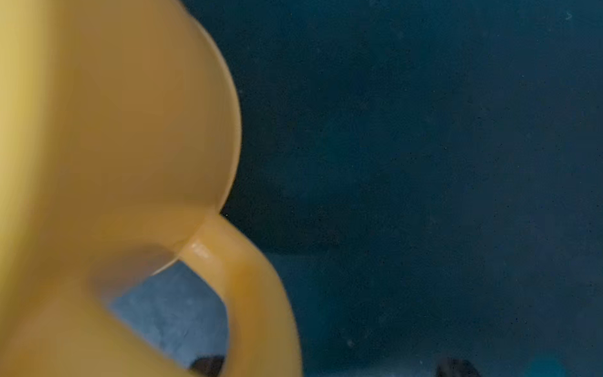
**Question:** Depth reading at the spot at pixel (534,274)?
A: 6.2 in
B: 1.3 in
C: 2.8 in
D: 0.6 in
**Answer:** A

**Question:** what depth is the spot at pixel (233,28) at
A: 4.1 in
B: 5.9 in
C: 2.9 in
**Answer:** B

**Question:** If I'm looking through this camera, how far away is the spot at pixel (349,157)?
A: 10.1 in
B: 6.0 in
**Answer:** B

